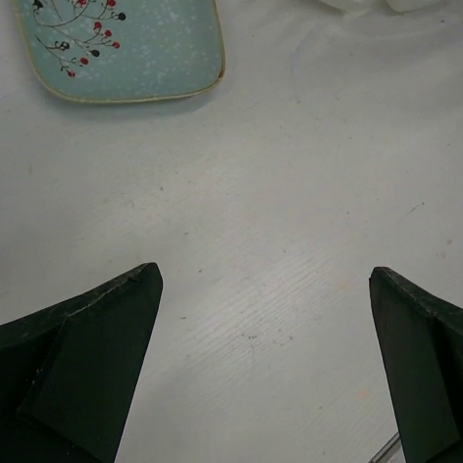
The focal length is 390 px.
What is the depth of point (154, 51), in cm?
29.1
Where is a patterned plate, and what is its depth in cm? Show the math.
Location: (100, 46)
Endpoints: (26, 47), (222, 47)
Apparent size = 222 - 26 = 196 px
Real size ~ 13.0 cm
Distance from the camera = focal length * real size / apparent size = 390 * 13.0 / 196 = 25.9 cm
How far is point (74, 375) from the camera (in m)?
0.090
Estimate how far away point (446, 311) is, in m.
0.095
